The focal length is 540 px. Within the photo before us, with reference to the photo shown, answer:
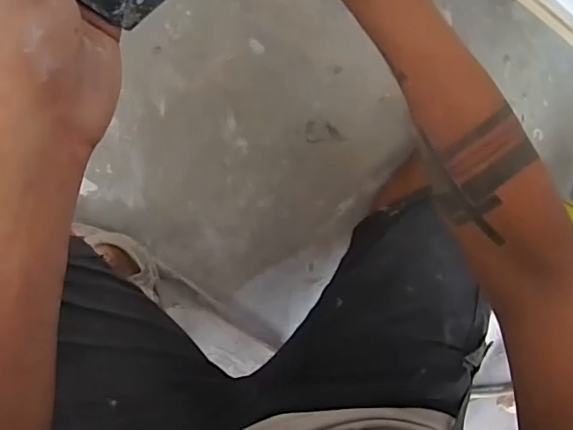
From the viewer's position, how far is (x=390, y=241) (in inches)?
22.95

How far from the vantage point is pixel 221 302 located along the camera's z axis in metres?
0.681

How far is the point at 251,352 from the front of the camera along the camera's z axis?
0.730 meters

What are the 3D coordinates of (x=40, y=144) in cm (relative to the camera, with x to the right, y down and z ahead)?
(-10.8, -3.0, 21.9)

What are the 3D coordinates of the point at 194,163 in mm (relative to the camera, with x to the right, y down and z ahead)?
(-105, -58, 605)

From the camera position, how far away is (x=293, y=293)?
723mm

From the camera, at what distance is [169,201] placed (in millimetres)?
611

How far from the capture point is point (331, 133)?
664mm

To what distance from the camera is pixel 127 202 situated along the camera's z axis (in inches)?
23.27

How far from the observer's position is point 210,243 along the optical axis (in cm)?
64.8

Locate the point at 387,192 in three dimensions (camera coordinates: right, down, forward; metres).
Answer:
(0.124, -0.025, 0.653)

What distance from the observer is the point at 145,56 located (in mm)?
534
